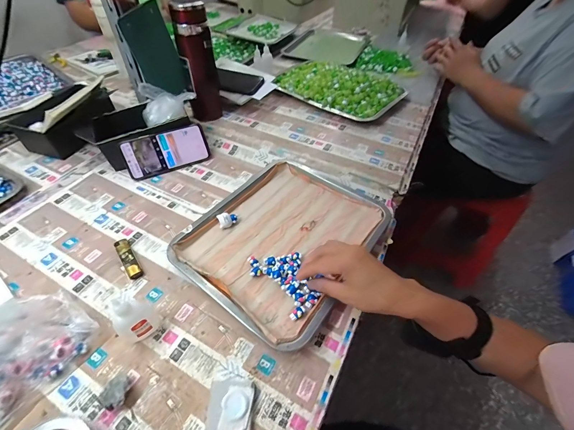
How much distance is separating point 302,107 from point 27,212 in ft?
2.012

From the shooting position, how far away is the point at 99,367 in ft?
1.121

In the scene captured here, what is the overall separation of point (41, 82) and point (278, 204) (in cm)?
73.4

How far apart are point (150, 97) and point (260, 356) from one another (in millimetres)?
562

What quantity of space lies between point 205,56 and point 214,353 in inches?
21.68

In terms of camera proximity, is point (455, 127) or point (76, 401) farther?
point (455, 127)

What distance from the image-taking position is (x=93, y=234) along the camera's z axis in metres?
0.470

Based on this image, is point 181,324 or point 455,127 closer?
point 181,324

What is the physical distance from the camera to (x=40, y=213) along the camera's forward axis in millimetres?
501

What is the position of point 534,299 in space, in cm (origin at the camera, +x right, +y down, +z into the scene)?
(94.5, 32.2, 105.8)

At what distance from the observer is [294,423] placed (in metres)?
0.308

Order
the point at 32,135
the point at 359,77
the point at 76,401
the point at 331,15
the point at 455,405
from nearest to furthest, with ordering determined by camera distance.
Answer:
the point at 76,401 < the point at 32,135 < the point at 359,77 < the point at 455,405 < the point at 331,15

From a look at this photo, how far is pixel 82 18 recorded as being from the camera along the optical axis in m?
1.002

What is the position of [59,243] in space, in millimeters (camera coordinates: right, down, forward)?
(-376, 47, 458)

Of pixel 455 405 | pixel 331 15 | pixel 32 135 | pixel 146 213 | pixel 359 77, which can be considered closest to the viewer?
pixel 146 213

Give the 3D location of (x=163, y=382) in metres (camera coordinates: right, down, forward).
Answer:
(-0.148, 0.201, 0.332)

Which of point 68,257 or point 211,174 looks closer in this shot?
point 68,257

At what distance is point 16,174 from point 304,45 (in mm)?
960

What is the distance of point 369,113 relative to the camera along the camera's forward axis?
65.5 cm

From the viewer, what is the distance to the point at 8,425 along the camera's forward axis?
0.303 meters

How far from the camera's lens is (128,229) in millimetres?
480

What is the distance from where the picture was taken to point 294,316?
379 mm

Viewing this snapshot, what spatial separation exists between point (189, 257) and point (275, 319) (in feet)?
0.544
